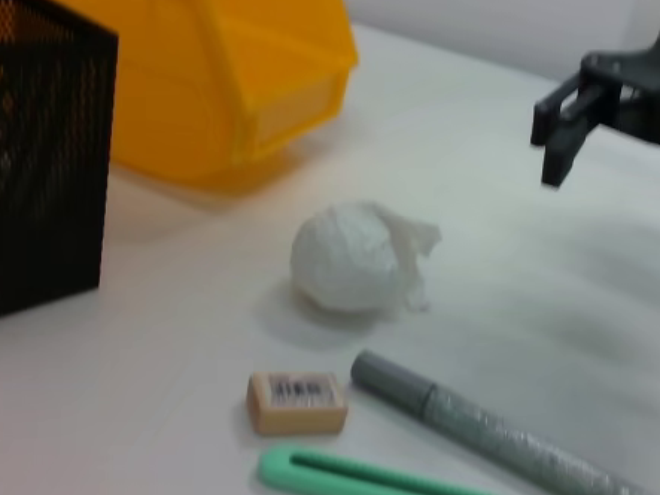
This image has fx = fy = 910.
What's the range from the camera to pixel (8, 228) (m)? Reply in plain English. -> Estimated at 0.336 m.
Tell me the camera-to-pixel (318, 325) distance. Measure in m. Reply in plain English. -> About 0.390 m from the camera.
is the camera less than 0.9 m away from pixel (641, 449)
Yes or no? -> yes
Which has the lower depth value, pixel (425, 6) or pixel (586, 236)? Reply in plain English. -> Pixel (586, 236), by the look of it.
